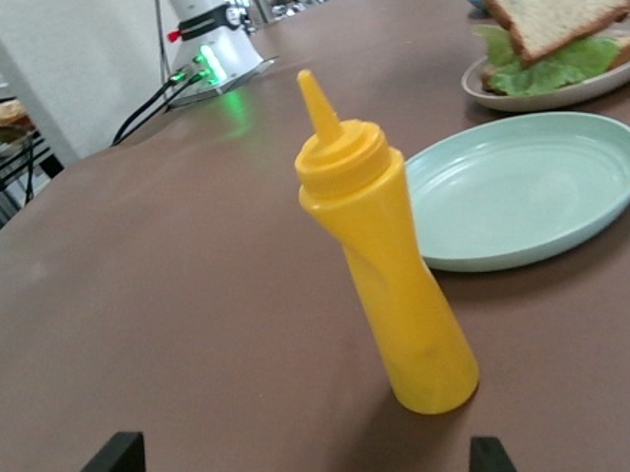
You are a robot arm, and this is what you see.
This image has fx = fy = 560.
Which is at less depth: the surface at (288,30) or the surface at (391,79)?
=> surface at (391,79)
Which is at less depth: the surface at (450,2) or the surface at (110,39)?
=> surface at (450,2)
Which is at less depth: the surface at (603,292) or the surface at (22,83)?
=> surface at (603,292)
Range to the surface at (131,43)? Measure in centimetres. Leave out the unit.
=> 146.1
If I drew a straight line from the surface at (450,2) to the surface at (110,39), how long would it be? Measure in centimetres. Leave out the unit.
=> 82.9
